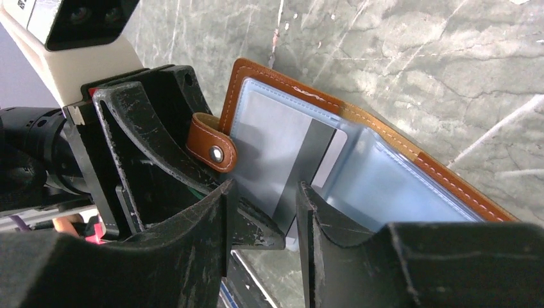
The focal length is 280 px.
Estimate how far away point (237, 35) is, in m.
0.211
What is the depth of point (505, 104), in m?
0.092
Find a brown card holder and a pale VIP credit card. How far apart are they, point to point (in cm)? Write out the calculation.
Brown card holder: at (210, 128), depth ≈ 14.8 cm
Pale VIP credit card: at (289, 147), depth ≈ 14.4 cm
Difference in the image plane ≈ 4.3 cm
Depth difference = 14.8 - 14.4 = 0.4 cm
Straight-line distance = sqrt(difference in the image plane^2 + depth difference^2) = sqrt(4.3^2 + 0.4^2) = 4.3 cm
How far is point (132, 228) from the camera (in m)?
0.157
